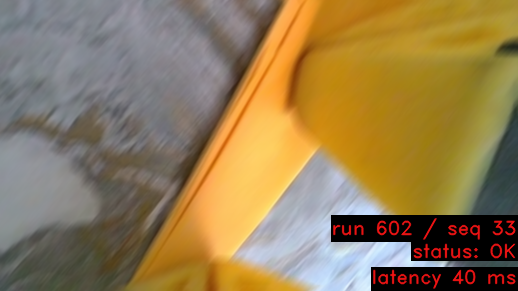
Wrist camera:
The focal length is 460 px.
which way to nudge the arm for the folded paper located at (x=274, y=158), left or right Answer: Right
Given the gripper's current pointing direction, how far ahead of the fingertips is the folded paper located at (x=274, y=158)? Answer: Roughly 0.6 inches
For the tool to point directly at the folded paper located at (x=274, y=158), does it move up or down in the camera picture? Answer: Up
